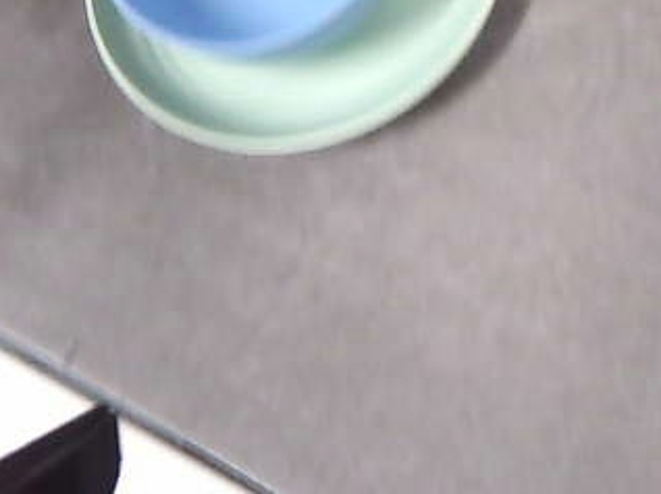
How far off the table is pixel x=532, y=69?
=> 0.0 cm
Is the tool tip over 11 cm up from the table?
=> yep
